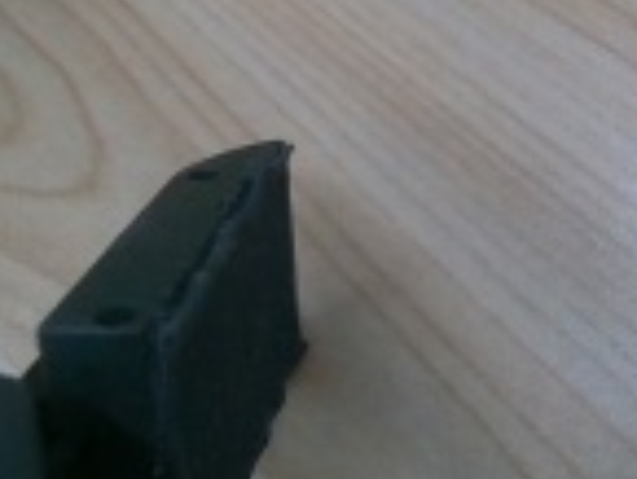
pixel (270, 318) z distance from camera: 0.08 m
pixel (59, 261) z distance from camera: 0.12 m
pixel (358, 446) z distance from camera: 0.10 m
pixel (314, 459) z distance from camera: 0.10 m
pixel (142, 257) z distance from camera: 0.07 m
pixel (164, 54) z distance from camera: 0.13 m
